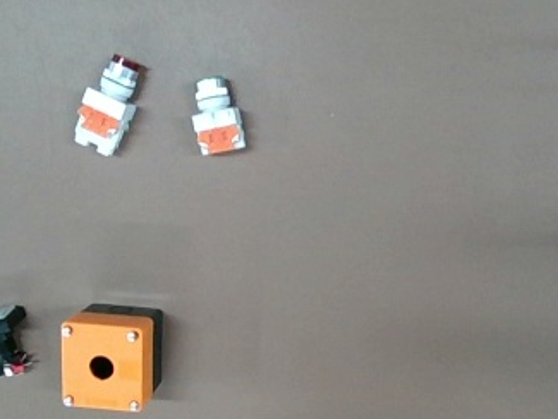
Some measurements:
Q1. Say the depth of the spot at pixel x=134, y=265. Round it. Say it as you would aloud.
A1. Sixty-three centimetres.

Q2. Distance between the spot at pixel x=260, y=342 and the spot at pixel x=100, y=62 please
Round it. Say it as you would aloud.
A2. Twenty-nine centimetres.

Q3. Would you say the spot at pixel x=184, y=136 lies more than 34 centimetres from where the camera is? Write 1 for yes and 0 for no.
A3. 1

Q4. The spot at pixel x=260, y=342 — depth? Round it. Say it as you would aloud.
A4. Sixty-two centimetres.

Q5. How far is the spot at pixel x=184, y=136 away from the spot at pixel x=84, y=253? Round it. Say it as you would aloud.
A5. Fifteen centimetres.

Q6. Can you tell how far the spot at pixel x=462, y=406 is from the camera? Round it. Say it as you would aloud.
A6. Sixty-one centimetres.

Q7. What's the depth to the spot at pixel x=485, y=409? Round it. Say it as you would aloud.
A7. Sixty-one centimetres.

